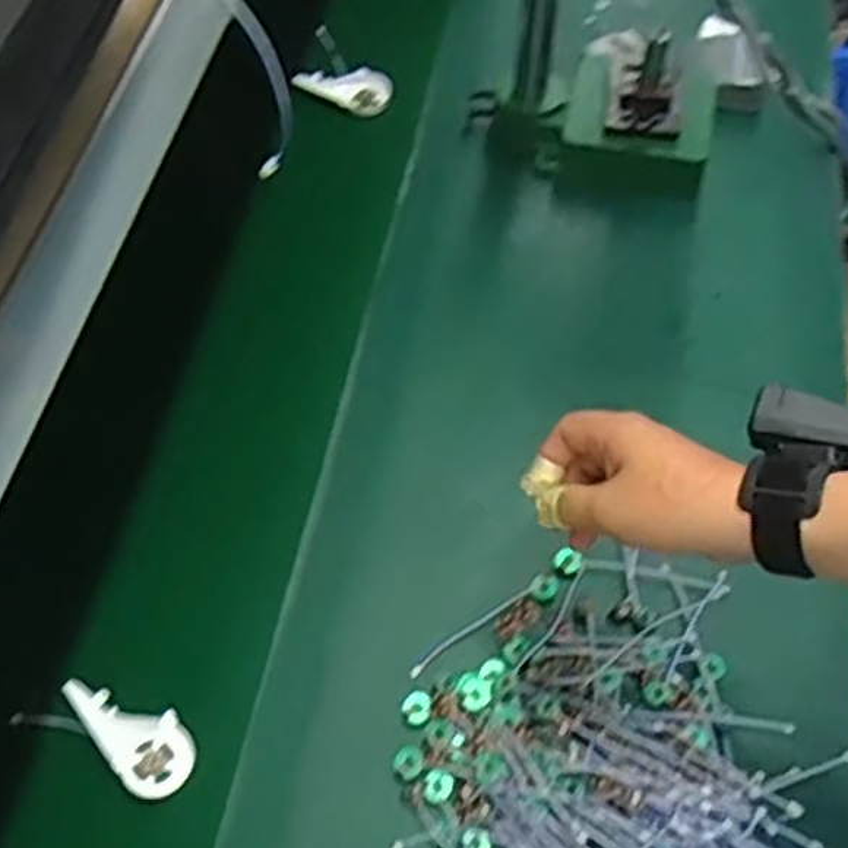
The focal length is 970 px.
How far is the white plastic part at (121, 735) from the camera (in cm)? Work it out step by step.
Edge pixels: (74, 678), (160, 800)
Physical span ~ 9.6 cm
Span in pixels = sqrt((160 - 74)**2 + (800 - 678)**2) = 149 px
Depth = focal length * physical span / span in pixels = 970 * 9.6 / 149 = 62.5 cm
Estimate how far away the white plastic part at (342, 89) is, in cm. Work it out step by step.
Edge pixels: (299, 72), (383, 111)
Physical span ~ 9.4 cm
Span in pixels = sqrt((383 - 299)**2 + (111 - 72)**2) = 93 px
Depth = focal length * physical span / span in pixels = 970 * 9.4 / 93 = 98.0 cm
